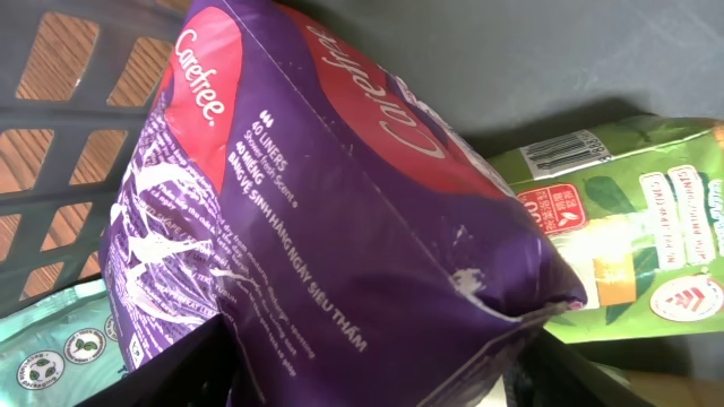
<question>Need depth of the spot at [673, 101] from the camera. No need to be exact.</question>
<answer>12 cm</answer>
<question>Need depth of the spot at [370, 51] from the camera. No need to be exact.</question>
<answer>14 cm</answer>
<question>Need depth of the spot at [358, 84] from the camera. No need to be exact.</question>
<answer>8 cm</answer>
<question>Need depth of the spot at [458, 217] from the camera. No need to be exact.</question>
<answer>6 cm</answer>
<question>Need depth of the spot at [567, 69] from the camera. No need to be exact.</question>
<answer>12 cm</answer>
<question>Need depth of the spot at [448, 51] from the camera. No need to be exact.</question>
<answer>13 cm</answer>
